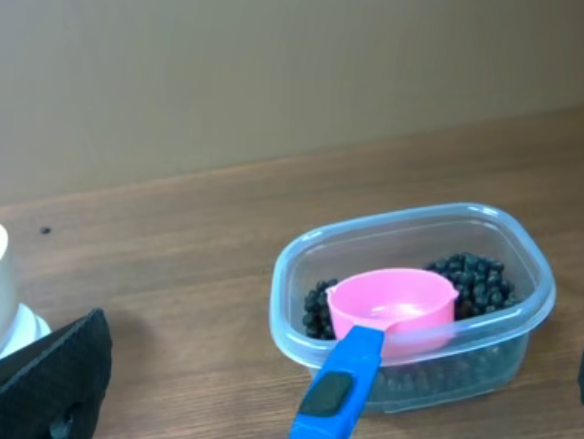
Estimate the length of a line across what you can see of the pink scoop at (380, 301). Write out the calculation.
Actual size ≈ 7.5 cm
Endpoints: (330, 306), (457, 294)
Size in pixels = √((457 − 330)² + (306 − 294)²) = 128 px
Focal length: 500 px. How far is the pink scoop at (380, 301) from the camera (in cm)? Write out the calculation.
Depth = focal length × actual size ÷ size in pixels = 500 × 7.5 ÷ 128 = 29.3 cm
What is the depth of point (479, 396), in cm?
29.9
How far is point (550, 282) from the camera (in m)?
0.27
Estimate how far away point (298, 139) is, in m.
0.64
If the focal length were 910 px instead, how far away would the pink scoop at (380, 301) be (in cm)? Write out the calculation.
Depth = focal length × actual size ÷ size in pixels = 910 × 7.5 ÷ 128 = 53.3 cm
